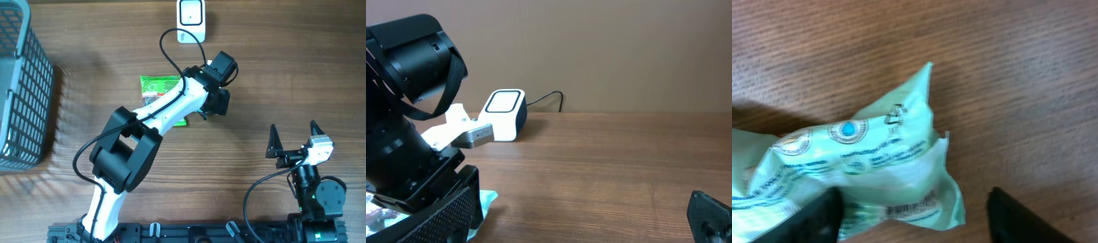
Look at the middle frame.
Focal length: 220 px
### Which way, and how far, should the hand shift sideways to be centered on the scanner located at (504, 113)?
17.3 centimetres to the left

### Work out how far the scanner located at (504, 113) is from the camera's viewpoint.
49.6 centimetres

